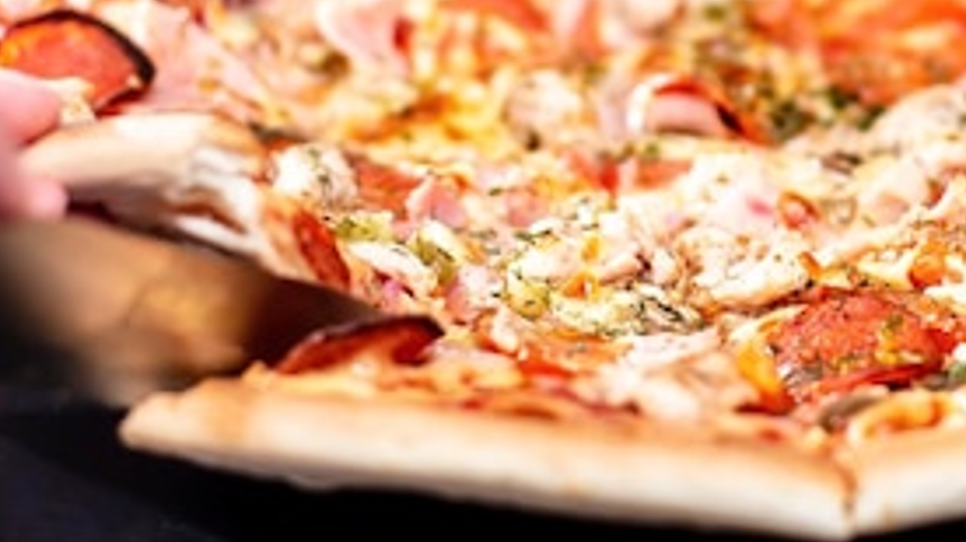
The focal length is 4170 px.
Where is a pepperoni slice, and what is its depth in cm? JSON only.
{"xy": [78, 54], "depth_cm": 91.9}
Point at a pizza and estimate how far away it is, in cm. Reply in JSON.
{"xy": [736, 190], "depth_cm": 93.1}
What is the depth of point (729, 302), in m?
0.877
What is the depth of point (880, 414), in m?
0.796
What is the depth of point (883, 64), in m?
1.044
